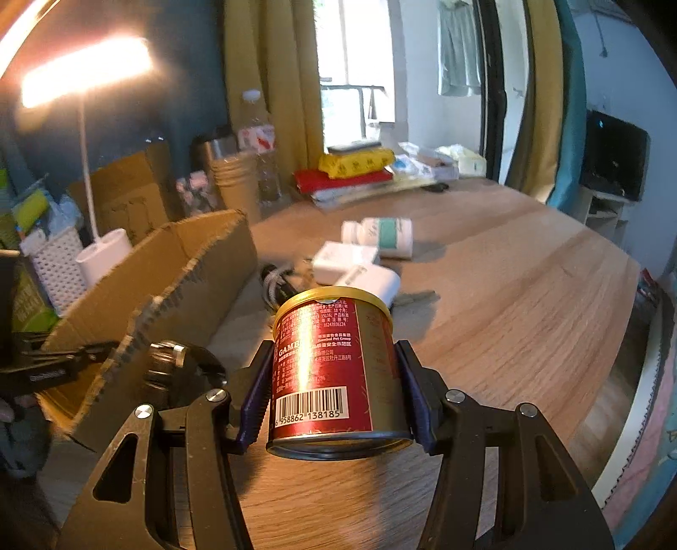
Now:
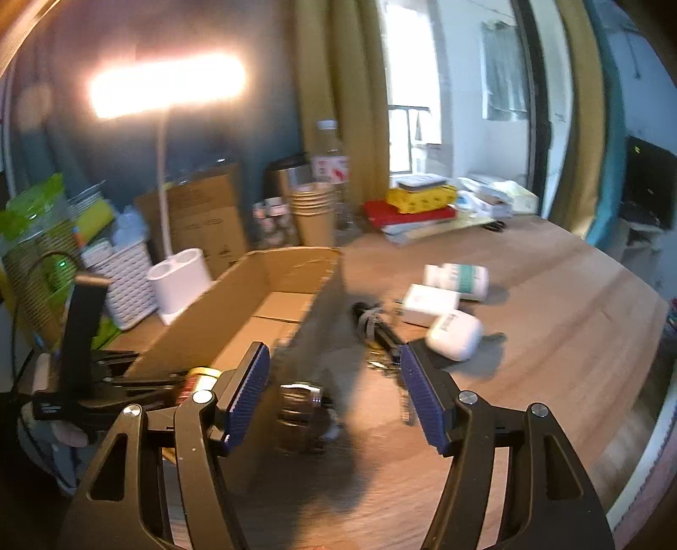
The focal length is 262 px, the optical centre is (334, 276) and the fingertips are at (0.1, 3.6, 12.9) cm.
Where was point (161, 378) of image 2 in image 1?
[69, 350]
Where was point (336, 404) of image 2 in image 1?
[228, 372]
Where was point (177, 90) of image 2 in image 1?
[89, 75]
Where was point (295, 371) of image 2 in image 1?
[178, 333]
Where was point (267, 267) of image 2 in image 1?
[181, 239]
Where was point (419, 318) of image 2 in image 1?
[331, 277]
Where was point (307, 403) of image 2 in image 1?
[171, 363]
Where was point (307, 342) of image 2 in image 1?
[195, 304]
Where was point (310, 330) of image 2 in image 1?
[199, 292]
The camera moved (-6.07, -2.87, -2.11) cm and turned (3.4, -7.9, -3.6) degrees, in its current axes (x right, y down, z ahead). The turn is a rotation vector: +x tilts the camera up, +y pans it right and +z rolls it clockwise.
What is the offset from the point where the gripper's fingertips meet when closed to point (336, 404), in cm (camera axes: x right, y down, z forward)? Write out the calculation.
In image 1: (228, 372)
Lens distortion: too large to triangulate
Estimated depth: about 20.8 cm
Right of the camera: about 0.2 cm
Down from the camera: about 11.1 cm
From the fingertips = (right, down, depth) - fingertips = (0.2, 11.1, 20.8) - (0.1, 3.6, 12.9) = (0.1, 7.5, 7.9) cm
Between the fingers? no
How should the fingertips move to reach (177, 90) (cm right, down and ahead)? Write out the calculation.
In image 1: (89, 75)
Lens distortion: too large to triangulate
Estimated depth: about 16.9 cm
Right of the camera: about -15.1 cm
Down from the camera: about -17.9 cm
From the fingertips = (right, down, depth) - fingertips = (-15.1, -17.9, 16.9) - (0.1, 3.6, 12.9) = (-15.2, -21.5, 4.0) cm
Between the fingers? no
